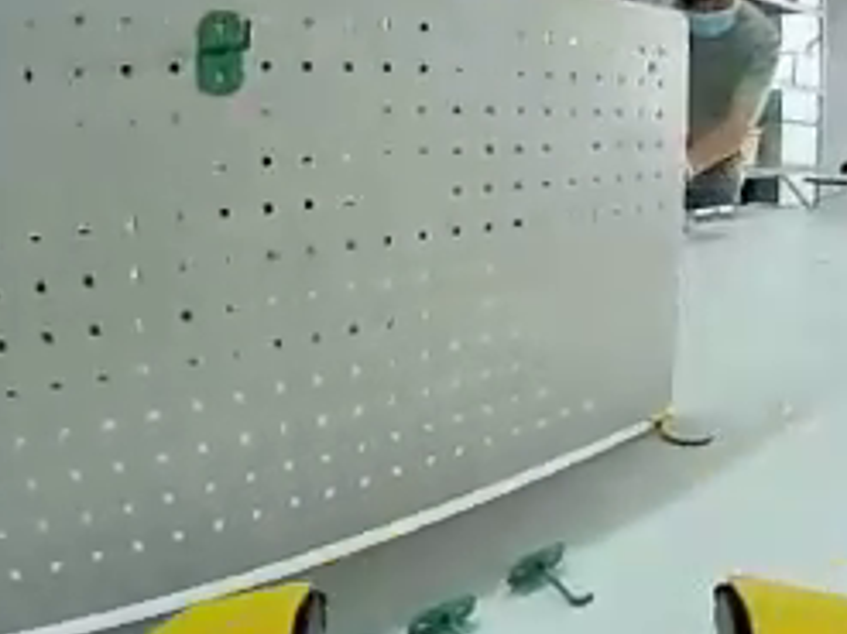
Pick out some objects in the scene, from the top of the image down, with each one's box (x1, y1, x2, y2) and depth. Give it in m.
green hook: [195, 10, 250, 96], 0.342 m
green hook: [508, 545, 593, 607], 0.419 m

